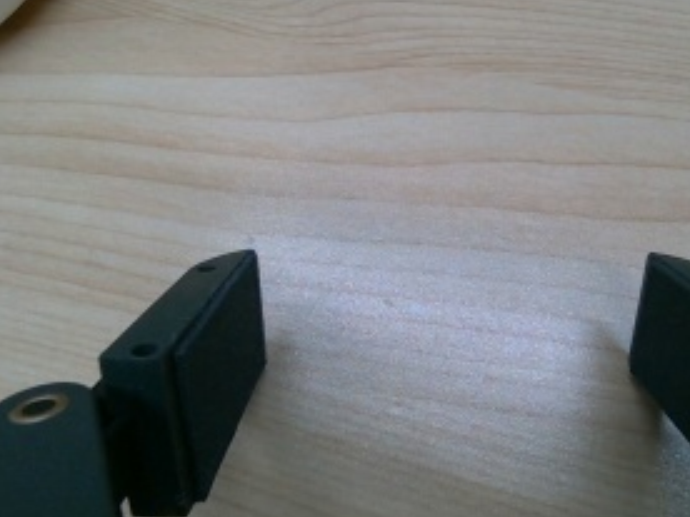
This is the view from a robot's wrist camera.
In camera coordinates, the spot at (x=361, y=293) has a depth of 11.2 cm.
Along the camera's viewing axis, the spot at (x=473, y=133) is 13.0 cm out.
Measured from the camera, the spot at (x=508, y=63) is 14.1 cm away.
Along the camera's viewing axis, the spot at (x=423, y=171) is 12.5 cm out.
Seen from the camera, the spot at (x=33, y=173) lies at a depth of 13.4 cm.
